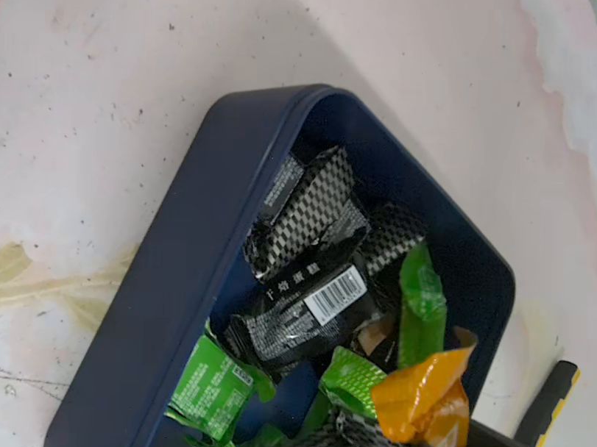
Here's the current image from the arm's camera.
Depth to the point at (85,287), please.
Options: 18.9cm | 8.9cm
18.9cm
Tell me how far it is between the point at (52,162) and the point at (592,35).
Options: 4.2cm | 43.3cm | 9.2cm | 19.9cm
43.3cm
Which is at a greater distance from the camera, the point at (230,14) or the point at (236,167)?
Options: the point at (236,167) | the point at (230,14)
the point at (230,14)
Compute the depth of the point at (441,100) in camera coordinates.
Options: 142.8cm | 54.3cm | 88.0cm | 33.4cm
33.4cm
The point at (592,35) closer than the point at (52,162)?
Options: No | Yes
No
